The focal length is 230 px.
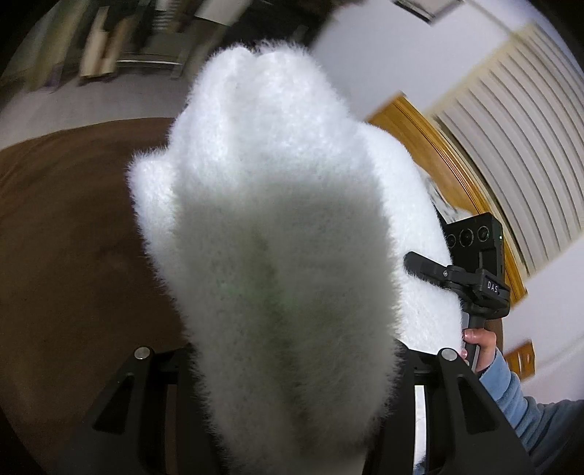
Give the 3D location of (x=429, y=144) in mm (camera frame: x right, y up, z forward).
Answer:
(754, 546, 996)

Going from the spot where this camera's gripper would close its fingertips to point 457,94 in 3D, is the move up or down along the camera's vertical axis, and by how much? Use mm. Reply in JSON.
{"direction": "up", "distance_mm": 883}

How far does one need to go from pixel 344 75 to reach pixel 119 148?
1.494 meters

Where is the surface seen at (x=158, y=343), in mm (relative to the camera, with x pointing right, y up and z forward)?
(-151, -114, 199)

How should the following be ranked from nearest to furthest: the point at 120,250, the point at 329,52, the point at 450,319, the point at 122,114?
the point at 450,319 → the point at 120,250 → the point at 122,114 → the point at 329,52

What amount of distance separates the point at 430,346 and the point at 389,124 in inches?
51.55

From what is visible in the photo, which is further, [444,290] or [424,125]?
[424,125]

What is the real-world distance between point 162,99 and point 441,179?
70.37 inches

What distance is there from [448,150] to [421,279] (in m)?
1.242

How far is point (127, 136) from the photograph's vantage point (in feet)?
0.980

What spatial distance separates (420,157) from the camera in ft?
3.437

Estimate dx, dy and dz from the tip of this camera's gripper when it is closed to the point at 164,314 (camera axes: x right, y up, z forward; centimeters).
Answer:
(-15.2, -5.1, 9.4)

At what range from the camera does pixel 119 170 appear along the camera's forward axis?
26.3 centimetres

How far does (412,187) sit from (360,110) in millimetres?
1383

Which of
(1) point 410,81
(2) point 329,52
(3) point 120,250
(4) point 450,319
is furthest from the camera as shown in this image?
(2) point 329,52

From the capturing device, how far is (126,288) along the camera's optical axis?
0.206 m

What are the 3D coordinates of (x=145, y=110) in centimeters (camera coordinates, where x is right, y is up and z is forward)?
(-87.4, 77.8, 94.0)

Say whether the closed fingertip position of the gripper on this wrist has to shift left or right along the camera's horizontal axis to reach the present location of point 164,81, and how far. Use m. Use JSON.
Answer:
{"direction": "left", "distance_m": 1.002}

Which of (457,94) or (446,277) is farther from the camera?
(457,94)

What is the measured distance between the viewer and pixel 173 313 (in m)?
0.232

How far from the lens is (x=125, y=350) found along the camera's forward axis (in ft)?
0.557

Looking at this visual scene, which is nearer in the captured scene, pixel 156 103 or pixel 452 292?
pixel 452 292

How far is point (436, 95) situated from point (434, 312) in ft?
4.605

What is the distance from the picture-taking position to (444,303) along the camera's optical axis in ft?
0.417

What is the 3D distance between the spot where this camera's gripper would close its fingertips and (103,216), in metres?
0.279

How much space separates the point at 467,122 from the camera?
2.790ft

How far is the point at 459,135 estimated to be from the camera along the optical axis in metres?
0.913
